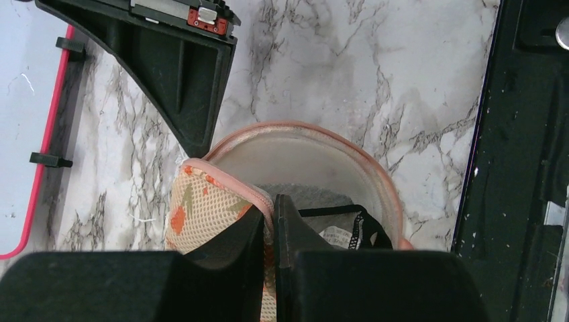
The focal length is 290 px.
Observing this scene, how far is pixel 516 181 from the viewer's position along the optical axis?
21.2 centimetres

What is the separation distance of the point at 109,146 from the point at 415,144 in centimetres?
35.1

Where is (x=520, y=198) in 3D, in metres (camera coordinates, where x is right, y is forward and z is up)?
(0.170, 0.210, -0.024)

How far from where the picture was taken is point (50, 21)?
36.3 cm

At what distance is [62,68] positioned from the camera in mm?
362

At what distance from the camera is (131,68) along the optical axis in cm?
17.1

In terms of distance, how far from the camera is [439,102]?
0.235m

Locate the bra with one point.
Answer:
(304, 198)

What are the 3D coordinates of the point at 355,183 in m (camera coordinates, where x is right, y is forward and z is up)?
(0.044, 0.186, -0.012)

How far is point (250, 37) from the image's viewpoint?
305 millimetres

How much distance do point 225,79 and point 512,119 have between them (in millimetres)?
211

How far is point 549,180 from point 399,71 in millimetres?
135

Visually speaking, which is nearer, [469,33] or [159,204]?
[469,33]

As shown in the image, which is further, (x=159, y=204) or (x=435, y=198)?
(x=159, y=204)

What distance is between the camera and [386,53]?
254mm

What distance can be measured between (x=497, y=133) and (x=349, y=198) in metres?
0.132

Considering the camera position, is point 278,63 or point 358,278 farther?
point 278,63

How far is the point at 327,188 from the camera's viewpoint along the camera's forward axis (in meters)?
0.187
